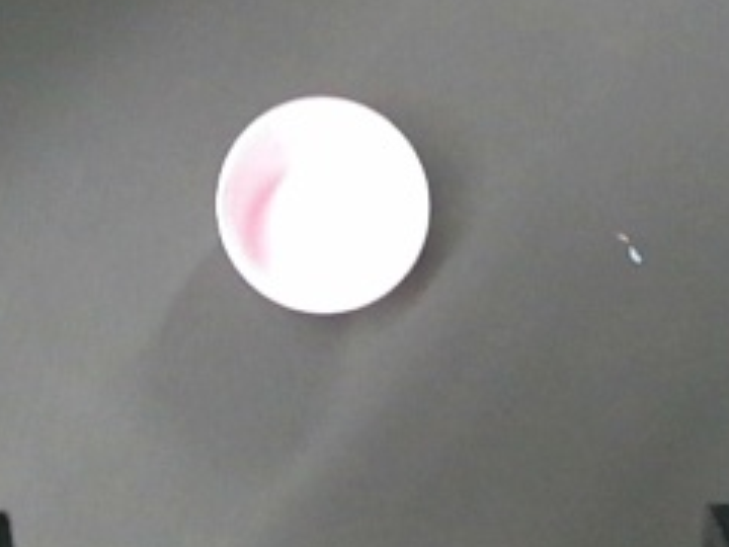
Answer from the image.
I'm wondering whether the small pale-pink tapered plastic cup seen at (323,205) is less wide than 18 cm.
yes

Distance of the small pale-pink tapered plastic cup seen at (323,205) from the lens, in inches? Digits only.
17.9

